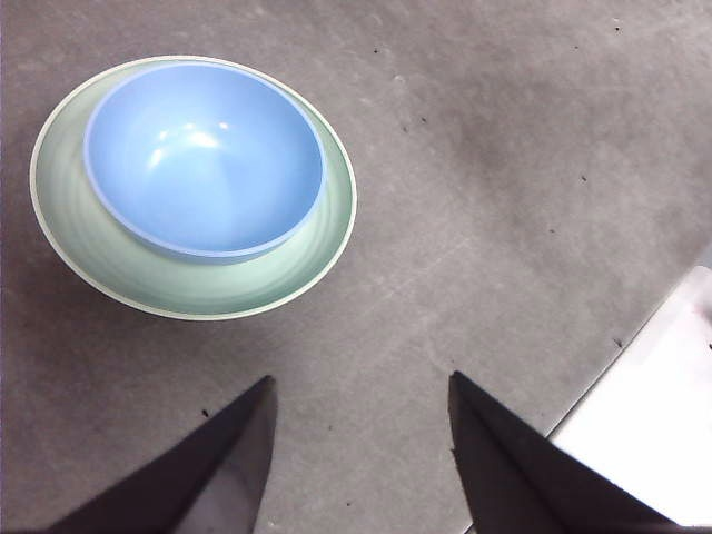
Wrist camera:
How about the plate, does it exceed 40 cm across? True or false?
false
